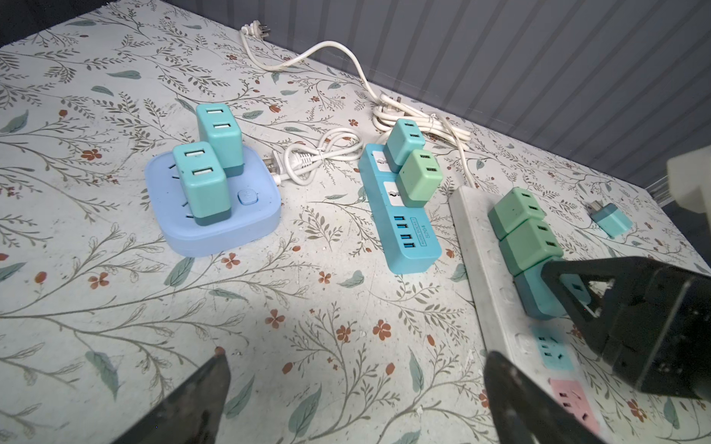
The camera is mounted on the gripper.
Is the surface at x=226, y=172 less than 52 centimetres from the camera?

yes

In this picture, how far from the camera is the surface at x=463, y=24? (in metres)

The depth is 0.454 metres.

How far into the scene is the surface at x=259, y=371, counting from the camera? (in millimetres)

Approximately 187 millimetres.

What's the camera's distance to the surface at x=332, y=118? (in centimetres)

39.2 centimetres or so.

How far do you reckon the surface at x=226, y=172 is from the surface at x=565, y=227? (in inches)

Looks like 19.4 inches.

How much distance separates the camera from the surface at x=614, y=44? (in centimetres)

Looks like 44.9 centimetres.

